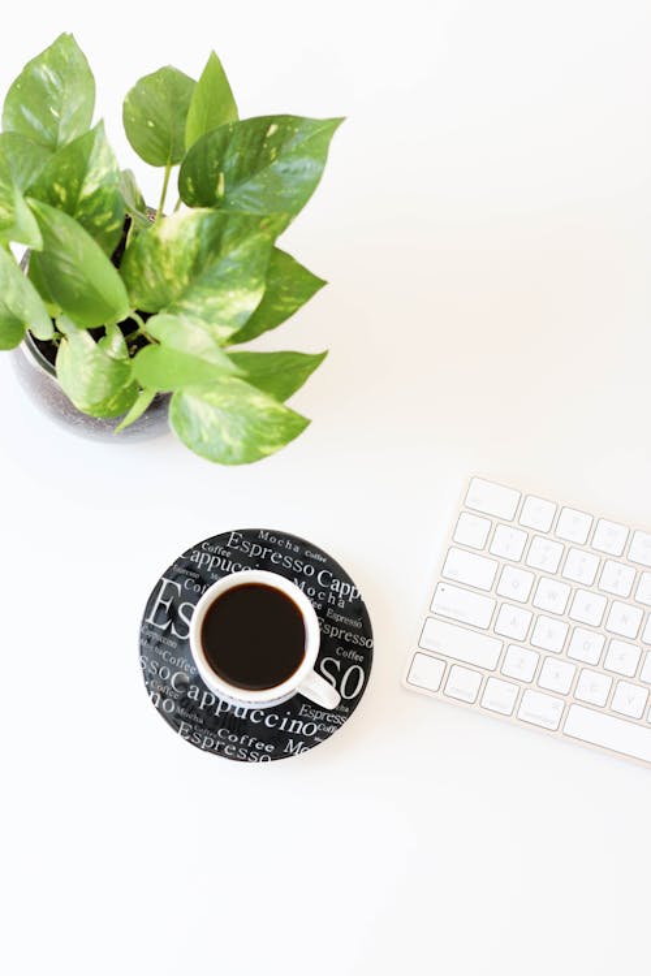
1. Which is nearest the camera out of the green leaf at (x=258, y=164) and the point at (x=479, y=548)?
The green leaf at (x=258, y=164)
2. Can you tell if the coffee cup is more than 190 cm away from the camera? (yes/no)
No
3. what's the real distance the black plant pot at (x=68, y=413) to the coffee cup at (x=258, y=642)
~14.3 cm
